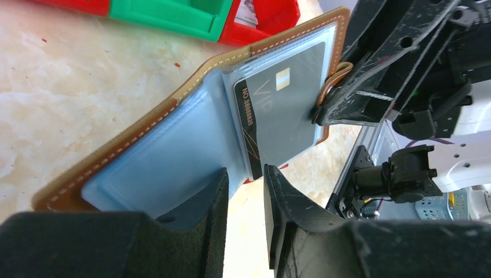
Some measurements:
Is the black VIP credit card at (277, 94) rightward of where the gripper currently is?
yes
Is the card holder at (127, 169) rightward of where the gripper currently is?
no
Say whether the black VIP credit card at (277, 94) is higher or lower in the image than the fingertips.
In the image, the black VIP credit card at (277, 94) appears higher than the fingertips.
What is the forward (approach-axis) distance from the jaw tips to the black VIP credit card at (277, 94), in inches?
Estimated 0.8 inches.
